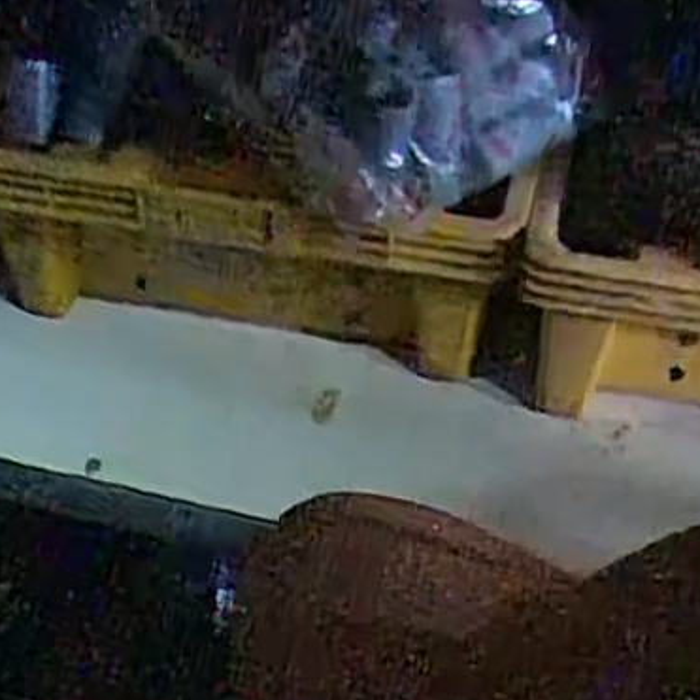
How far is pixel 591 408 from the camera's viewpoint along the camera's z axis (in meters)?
0.731

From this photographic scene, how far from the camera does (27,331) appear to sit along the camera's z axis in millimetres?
784

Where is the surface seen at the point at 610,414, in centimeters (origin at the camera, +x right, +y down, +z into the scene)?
(16.2, 4.0, 72.5)

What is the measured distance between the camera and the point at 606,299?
0.628 metres

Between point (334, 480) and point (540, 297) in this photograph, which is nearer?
point (540, 297)

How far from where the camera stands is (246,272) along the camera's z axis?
2.359 feet

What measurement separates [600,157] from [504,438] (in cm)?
17.7

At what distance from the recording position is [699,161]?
635 mm

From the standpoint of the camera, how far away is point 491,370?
0.731m

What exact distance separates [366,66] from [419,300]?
147 mm

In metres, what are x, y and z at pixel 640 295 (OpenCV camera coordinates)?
(0.153, -0.028, 0.619)

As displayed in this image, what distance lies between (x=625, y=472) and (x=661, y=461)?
0.89 inches

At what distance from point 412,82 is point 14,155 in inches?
9.48

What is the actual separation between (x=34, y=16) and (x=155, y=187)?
4.14 inches

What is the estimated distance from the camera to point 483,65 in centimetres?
62.2

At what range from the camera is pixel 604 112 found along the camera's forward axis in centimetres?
66.3

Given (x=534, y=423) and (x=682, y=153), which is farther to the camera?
(x=534, y=423)

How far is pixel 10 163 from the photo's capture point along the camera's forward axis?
693 mm

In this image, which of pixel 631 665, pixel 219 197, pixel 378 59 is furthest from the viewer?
pixel 219 197

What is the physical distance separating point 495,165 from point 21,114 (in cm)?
26.5

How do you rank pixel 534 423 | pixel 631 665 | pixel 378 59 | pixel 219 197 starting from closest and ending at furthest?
1. pixel 631 665
2. pixel 378 59
3. pixel 219 197
4. pixel 534 423

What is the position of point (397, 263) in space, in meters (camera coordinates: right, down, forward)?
(0.026, -0.047, 0.653)

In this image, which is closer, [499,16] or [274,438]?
[499,16]
